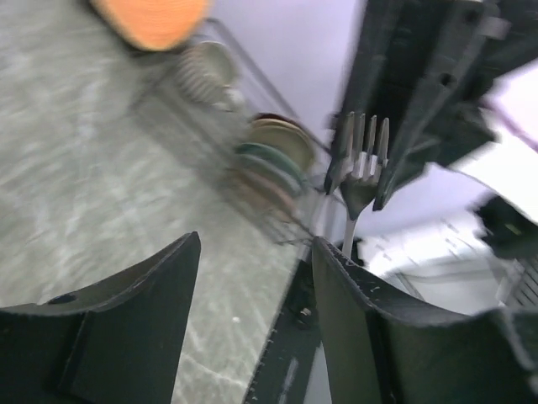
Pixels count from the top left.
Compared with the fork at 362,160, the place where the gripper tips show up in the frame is lower.
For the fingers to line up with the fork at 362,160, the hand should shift 2.3 inches to the right.
